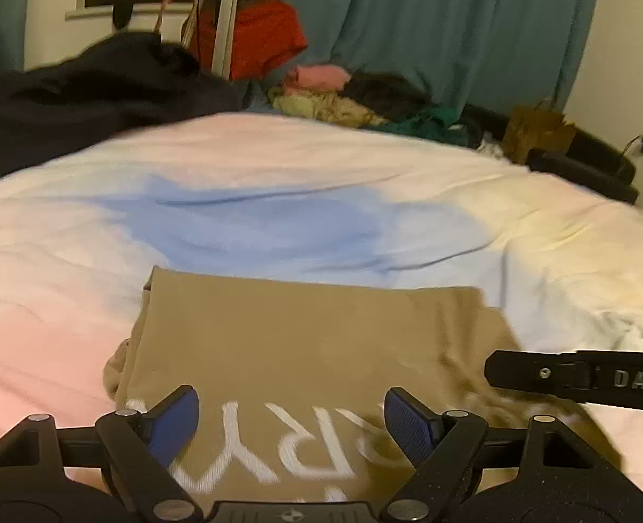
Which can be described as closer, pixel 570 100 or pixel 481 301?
pixel 481 301

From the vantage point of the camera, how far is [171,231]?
0.954ft

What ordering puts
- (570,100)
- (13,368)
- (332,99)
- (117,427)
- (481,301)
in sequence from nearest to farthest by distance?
(117,427), (13,368), (481,301), (332,99), (570,100)

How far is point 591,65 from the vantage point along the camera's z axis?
1.538 metres

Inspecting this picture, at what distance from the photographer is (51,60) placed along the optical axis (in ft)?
4.007

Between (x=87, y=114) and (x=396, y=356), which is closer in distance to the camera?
(x=396, y=356)

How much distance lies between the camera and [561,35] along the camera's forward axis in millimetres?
1528

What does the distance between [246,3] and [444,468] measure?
128.6 cm

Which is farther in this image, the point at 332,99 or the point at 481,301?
the point at 332,99

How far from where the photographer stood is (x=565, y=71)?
1.649 metres

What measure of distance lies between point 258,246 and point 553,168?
1201 mm

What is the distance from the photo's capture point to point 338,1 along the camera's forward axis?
1.285 metres

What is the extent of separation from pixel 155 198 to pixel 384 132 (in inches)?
40.30

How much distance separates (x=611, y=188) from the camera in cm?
119.9

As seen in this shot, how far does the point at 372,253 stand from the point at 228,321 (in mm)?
160

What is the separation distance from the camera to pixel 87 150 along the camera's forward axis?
0.385m

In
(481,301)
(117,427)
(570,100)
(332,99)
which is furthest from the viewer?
(570,100)

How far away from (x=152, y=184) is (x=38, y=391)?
0.249m

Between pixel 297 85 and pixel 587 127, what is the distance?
151.0 centimetres

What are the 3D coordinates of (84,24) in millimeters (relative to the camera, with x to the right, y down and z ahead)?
(-929, -1000, 1192)

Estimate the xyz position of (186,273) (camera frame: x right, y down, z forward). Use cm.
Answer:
(-8.3, 0.7, 23.5)

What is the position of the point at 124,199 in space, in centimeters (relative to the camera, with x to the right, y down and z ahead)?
(-17.4, -5.9, 32.1)

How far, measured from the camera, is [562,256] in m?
0.473
